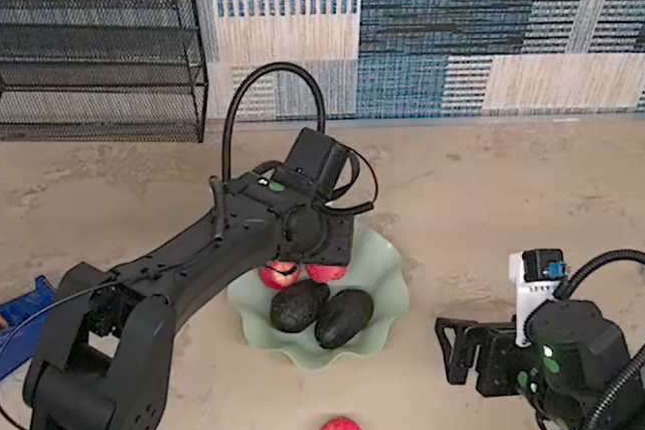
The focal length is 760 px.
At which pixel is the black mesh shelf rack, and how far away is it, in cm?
(52, 26), 113.2 cm
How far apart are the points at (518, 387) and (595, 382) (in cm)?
11.6
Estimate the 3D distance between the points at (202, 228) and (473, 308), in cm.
49.5
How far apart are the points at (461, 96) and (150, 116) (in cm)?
51.0
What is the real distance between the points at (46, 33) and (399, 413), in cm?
74.0
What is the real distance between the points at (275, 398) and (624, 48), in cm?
75.6
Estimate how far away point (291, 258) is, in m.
0.902
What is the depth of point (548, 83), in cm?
122.9
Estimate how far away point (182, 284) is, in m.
0.594
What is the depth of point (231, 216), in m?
0.684
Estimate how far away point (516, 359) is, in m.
0.721
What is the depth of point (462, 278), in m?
1.048
